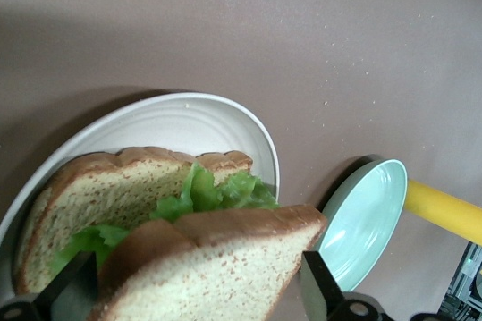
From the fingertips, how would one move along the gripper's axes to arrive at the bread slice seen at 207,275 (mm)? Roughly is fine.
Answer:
3 millimeters right, 10 millimeters down, 2 millimeters forward.
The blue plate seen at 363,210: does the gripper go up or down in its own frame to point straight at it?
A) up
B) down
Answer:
B
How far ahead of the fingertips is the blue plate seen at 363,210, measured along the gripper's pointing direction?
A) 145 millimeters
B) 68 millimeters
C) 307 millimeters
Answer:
C
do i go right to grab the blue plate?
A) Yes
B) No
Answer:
A
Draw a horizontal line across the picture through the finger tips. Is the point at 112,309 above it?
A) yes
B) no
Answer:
B
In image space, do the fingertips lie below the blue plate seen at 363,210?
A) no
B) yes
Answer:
B
